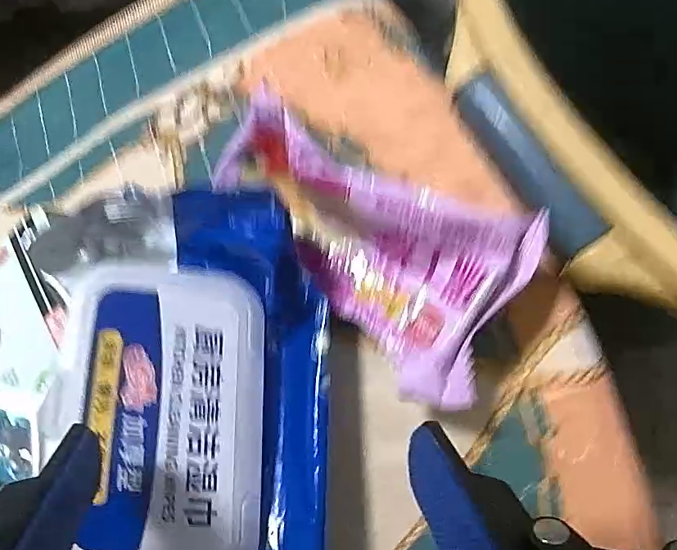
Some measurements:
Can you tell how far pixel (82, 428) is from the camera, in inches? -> ~3.9 in
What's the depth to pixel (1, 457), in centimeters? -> ~14.9 cm
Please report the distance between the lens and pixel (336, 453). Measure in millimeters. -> ~156 mm
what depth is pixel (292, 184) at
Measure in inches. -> ~6.5 in
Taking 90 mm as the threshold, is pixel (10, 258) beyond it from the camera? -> yes
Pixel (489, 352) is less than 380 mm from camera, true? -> yes
